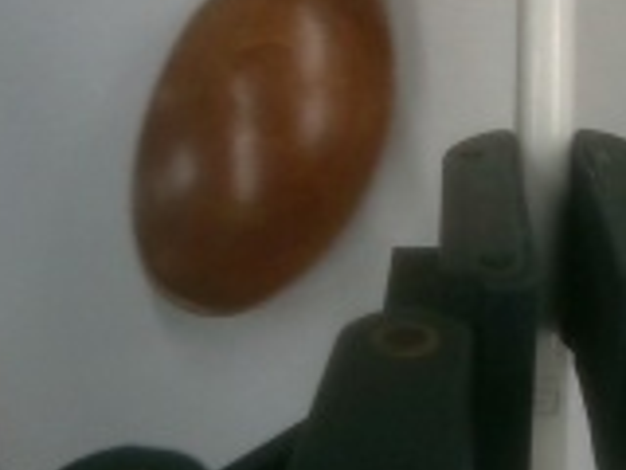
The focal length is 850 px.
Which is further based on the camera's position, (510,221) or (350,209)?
(350,209)

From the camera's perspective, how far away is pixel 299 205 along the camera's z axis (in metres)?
0.147

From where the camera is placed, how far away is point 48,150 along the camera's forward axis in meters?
0.169

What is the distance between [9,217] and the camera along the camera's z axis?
17.1 cm

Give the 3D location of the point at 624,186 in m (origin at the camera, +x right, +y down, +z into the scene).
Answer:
(0.030, -0.005, 0.078)

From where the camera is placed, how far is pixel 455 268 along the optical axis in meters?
0.070

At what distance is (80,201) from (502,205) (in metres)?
0.111

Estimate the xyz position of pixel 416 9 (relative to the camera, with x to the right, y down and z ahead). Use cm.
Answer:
(2.0, -4.3, 15.9)

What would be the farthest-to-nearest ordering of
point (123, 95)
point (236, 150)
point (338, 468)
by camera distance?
point (123, 95)
point (236, 150)
point (338, 468)

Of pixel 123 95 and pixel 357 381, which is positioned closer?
pixel 357 381

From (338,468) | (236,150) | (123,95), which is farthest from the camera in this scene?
(123,95)

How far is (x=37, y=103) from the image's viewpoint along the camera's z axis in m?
0.168

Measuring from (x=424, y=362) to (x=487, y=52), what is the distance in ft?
0.352

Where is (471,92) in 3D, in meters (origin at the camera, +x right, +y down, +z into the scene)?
(0.031, -0.027, 0.160)

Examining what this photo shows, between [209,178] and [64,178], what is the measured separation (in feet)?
0.127

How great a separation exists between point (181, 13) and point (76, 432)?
0.082m

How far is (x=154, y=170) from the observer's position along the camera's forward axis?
5.79 inches

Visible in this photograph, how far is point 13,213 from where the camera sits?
0.562 ft

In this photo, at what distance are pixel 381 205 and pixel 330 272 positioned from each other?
0.63 inches

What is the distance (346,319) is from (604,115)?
0.064 metres

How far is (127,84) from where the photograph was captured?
0.166 m

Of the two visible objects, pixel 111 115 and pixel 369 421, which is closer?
pixel 369 421

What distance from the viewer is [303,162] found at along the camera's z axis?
0.145 m
